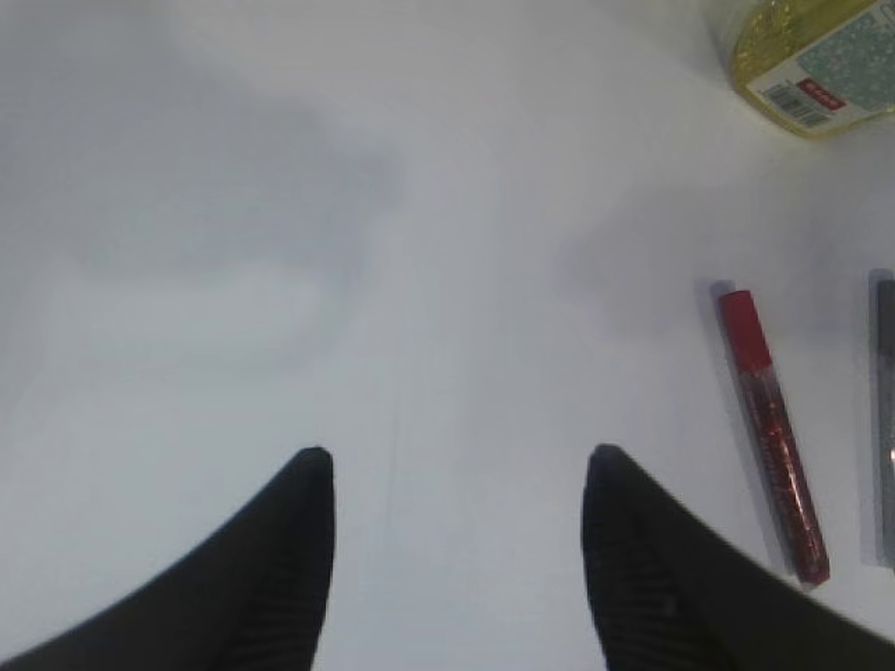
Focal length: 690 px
the red glue pen separation from fingertips (mm) ... 210
